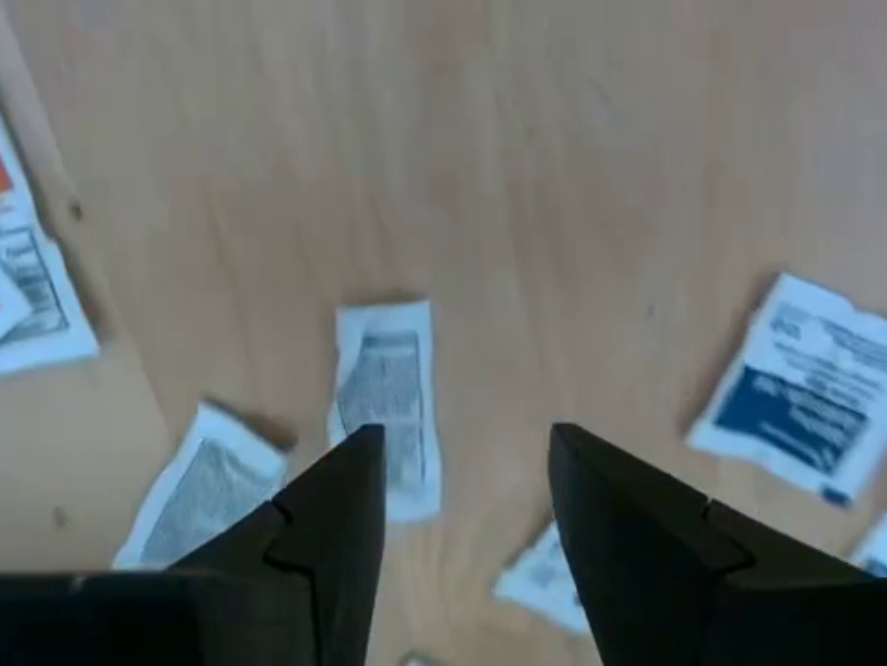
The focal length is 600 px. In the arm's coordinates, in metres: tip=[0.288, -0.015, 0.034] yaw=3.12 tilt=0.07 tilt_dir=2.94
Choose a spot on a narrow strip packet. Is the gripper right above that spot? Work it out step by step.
Narrow strip packet: pixel (388, 402)
Where the gripper would land: (441, 364)
Gap right in the image ≈ -0.013 m
Gap up in the image ≈ -0.010 m
Image right, in the arm's axes = (cos(yaw), sin(yaw)) = (cos(3.12), sin(3.12)) = (-1.000, 0.022)
Image up, in the arm's axes = (-sin(yaw), cos(yaw)) = (-0.022, -1.000)
Move = gap right * image right + gap up * image up = -0.013 * (-1.000, 0.022) + (-0.010) * (-0.022, -1.000) = (0.013, 0.010) m
Target = tip + move = (0.288, -0.015) + (0.013, 0.010) = (0.301, -0.005) m
Length of the move = sqrt(0.013^2 + 0.010^2) = 0.016 m
Lined up (within 0.02 m)? 0.016 < 0.02, so yes
